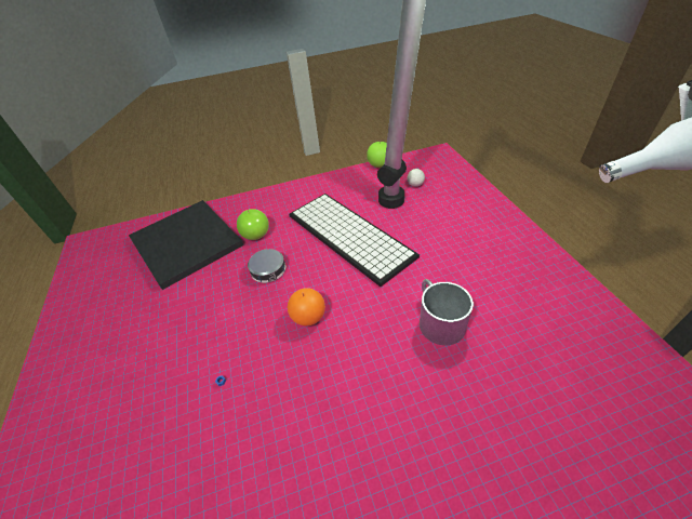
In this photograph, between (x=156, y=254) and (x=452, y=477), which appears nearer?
(x=452, y=477)

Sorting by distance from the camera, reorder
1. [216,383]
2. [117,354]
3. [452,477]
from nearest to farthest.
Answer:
1. [452,477]
2. [216,383]
3. [117,354]

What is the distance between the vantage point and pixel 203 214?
1025 millimetres

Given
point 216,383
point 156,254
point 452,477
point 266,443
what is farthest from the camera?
point 156,254

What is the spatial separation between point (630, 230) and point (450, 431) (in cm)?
220.7

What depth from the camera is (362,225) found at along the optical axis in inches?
37.17

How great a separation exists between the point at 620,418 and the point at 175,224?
1.060 metres

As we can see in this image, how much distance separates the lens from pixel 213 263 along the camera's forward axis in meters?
0.915

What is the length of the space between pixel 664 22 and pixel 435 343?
2.447 metres

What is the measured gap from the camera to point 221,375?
689 mm

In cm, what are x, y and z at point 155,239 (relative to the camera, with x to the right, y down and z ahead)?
(-50.4, -5.3, 96.6)

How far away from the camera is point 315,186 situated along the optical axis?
111.3 centimetres

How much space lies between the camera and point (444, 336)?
68.4cm

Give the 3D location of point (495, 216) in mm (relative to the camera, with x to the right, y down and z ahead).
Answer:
(390, -111, 952)

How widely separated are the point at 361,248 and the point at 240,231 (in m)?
0.309

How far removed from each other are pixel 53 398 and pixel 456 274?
33.37 inches

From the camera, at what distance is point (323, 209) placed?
1.004m

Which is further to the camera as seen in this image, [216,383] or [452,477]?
[216,383]

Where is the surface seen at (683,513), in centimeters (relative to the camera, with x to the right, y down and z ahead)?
(46.2, 34.7, 50.0)

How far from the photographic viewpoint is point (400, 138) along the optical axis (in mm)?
868

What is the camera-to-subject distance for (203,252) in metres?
0.915

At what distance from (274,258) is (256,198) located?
1.028 ft

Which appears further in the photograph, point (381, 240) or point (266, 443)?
point (381, 240)
